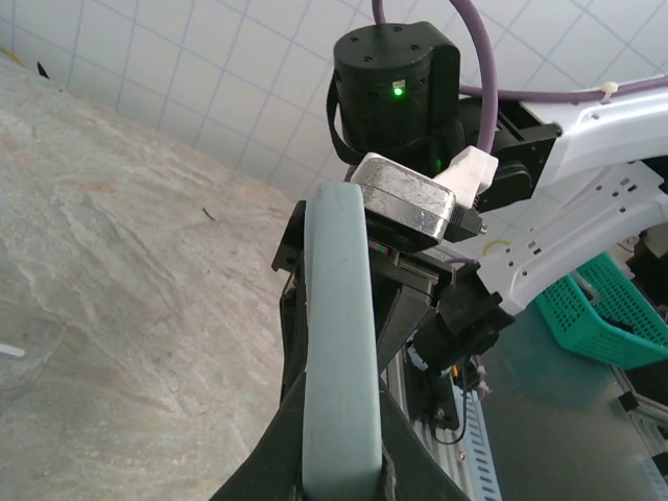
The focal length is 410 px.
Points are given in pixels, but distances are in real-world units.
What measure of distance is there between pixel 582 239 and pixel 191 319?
41.3 centimetres

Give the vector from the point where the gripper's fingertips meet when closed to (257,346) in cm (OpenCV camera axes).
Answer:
(-8.3, 6.8, 34.8)

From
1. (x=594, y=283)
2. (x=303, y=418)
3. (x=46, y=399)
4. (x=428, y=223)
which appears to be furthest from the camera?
(x=594, y=283)

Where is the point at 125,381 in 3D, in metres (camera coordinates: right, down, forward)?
(-0.179, 0.111, 0.350)

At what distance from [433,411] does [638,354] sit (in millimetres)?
541

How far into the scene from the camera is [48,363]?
0.331m

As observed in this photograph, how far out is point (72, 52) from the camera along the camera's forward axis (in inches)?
24.90

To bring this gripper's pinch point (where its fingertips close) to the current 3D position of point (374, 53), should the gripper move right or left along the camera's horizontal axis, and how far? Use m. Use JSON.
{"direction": "right", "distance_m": 0.022}

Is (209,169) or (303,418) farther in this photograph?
(209,169)

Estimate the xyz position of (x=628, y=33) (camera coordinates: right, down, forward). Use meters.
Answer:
(0.438, -0.323, 0.599)

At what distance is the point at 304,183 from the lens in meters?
0.755

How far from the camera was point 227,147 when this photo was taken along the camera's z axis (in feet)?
2.359

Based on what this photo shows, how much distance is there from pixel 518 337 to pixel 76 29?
0.877 metres

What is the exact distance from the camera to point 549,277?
43.8 cm

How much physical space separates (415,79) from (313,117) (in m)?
0.483

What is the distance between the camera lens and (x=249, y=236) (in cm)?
56.6

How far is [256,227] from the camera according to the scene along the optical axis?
58.8 centimetres

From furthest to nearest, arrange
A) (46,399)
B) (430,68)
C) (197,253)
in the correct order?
(197,253) → (46,399) → (430,68)

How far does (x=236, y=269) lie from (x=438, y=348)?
0.885 feet

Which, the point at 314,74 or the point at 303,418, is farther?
the point at 314,74

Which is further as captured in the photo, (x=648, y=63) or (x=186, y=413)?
(x=648, y=63)

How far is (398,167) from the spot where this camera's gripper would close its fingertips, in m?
0.106

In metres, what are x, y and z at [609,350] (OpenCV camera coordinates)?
(0.518, 0.183, 0.759)

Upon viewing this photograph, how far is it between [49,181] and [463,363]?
22.41 inches

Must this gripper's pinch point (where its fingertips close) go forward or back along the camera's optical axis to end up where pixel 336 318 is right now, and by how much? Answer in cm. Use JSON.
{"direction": "back", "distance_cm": 2.8}

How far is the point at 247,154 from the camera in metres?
0.726

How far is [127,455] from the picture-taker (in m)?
0.313
